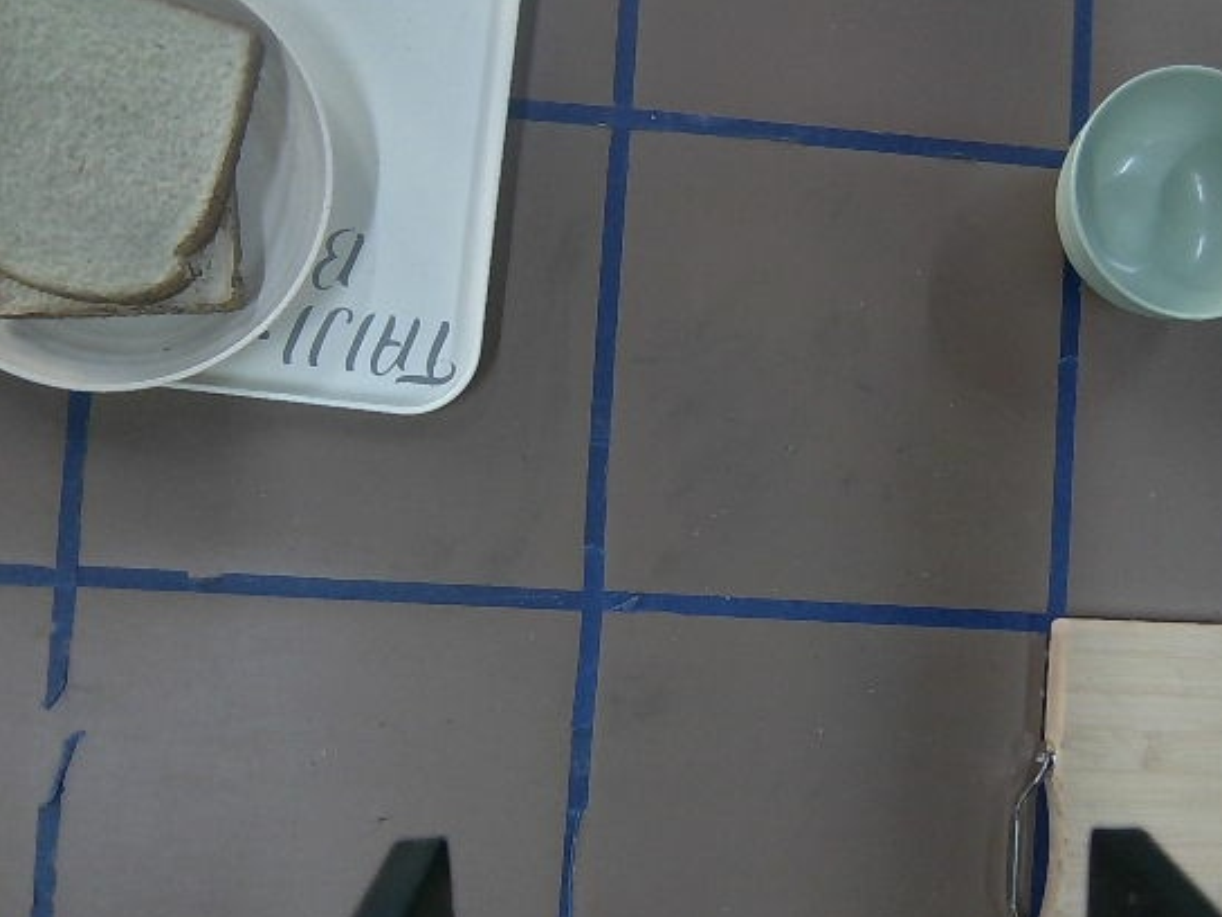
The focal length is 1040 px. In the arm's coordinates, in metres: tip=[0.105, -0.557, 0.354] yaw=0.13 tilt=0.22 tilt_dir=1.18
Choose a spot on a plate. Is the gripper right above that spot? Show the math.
Plate: at (284, 169)
Where the gripper would land: (636, 652)
Error right in the image ≈ -0.165 m
Error up in the image ≈ 0.233 m
Image right, in the arm's axes = (cos(yaw), sin(yaw)) = (cos(0.13), sin(0.13)) = (0.992, 0.130)
Image up, in the arm's axes = (-sin(yaw), cos(yaw)) = (-0.130, 0.992)
Move = error right × image right + error up × image up = -0.165 × (0.992, 0.130) + 0.233 × (-0.130, 0.992) = (-0.194, 0.210) m
Goal = tip + move = (0.105, -0.557) + (-0.194, 0.210) = (-0.089, -0.347) m
Length of the move = √((-0.194)² + 0.210²) = 0.286 m
Lined up (within 0.02 m)? 0.286 ≥ 0.02, so no
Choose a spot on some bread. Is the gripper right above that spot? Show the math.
Bread: at (108, 113)
Where the gripper would land: (636, 652)
Error right in the image ≈ -0.227 m
Error up in the image ≈ 0.240 m
Image right, in the arm's axes = (cos(yaw), sin(yaw)) = (cos(0.13), sin(0.13)) = (0.992, 0.130)
Image up, in the arm's axes = (-sin(yaw), cos(yaw)) = (-0.130, 0.992)
Move = error right × image right + error up × image up = -0.227 × (0.992, 0.130) + 0.240 × (-0.130, 0.992) = (-0.256, 0.209) m
Goal = tip + move = (0.105, -0.557) + (-0.256, 0.209) = (-0.151, -0.348) m
Length of the move = √((-0.256)² + 0.209²) = 0.330 m
Lined up (within 0.02 m)? 0.330 ≥ 0.02, so no
